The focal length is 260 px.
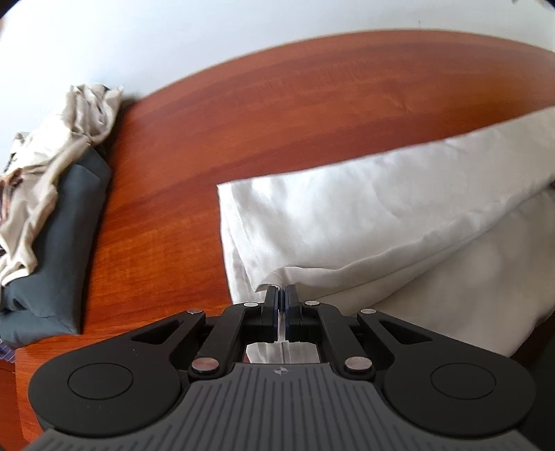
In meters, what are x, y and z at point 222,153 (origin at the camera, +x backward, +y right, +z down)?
(-0.303, -0.076, -0.093)

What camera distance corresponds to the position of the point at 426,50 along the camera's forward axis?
378mm

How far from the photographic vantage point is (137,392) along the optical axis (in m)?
0.044

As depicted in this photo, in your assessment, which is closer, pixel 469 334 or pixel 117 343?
pixel 117 343

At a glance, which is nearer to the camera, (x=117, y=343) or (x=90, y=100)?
(x=117, y=343)

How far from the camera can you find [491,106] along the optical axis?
26.8cm

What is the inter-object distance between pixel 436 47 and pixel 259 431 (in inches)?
25.23

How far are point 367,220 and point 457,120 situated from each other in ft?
0.690

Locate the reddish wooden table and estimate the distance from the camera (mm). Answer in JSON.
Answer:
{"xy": [277, 104], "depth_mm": 334}

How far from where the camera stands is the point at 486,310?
0.504ft

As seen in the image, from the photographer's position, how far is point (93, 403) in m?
0.036

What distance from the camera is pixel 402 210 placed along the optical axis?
0.707ft

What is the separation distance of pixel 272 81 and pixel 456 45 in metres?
0.461

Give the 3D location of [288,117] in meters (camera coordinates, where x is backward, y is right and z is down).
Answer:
(-0.314, 0.005, -0.145)

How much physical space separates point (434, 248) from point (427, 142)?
0.144 metres

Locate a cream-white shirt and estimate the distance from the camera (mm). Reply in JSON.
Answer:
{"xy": [363, 222], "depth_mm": 217}

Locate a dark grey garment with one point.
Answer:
(59, 242)

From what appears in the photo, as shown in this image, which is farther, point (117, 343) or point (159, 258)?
point (159, 258)

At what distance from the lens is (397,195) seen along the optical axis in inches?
8.81

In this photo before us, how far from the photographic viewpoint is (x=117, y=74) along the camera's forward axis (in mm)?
414
